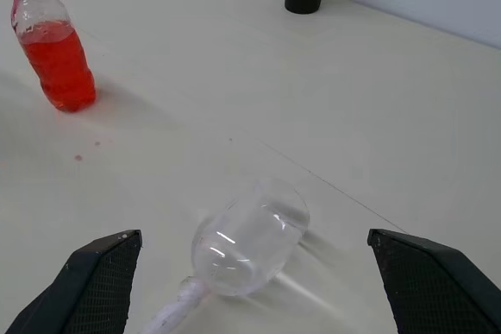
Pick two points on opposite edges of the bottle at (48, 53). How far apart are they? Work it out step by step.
Actual size ≈ 5.8 cm
Edges: (30, 62), (79, 40)
Size in the image = √((79 - 30)² + (62 - 40)²) = 54 px
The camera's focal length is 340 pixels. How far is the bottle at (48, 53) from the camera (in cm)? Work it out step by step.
Distance = focal length · actual size / size in the image = 340 · 5.8 / 54 = 36.5 cm
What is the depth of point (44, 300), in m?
0.063
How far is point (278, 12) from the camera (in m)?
0.578
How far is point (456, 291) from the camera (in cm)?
6.6
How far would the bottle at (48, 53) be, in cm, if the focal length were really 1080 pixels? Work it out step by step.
Distance = focal length · actual size / size in the image = 1080 · 5.8 / 54 = 116.0 cm
